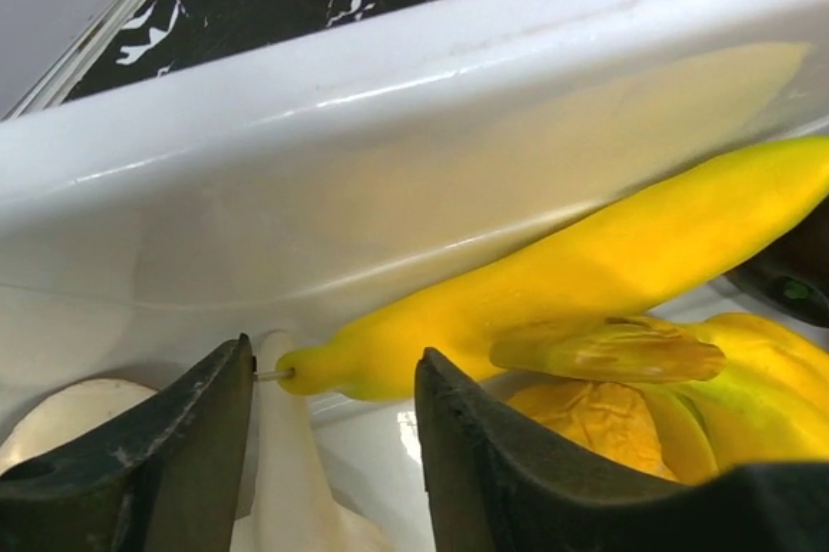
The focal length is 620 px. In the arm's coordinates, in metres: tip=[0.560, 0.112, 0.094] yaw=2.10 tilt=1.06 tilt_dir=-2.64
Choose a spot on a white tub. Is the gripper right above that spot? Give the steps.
White tub: at (250, 194)
Spot straight below the gripper: (329, 370)
Gap right in the image ≈ -0.015 m
Gap up in the image ≈ 0.026 m
Image right, in the arm's axes = (cos(yaw), sin(yaw)) = (cos(2.10), sin(2.10)) = (-0.505, 0.863)
Image up, in the arm's axes = (-sin(yaw), cos(yaw)) = (-0.863, -0.505)
Move = gap right × image right + gap up × image up = -0.015 × (-0.505, 0.863) + 0.026 × (-0.863, -0.505) = (-0.015, -0.026) m
New position = tip + move = (0.560, 0.112) + (-0.015, -0.026) = (0.545, 0.086) m
Length of the move = √((-0.015)² + (-0.026)²) = 0.030 m
Lined up (within 0.02 m)? 0.030 ≥ 0.02, so no
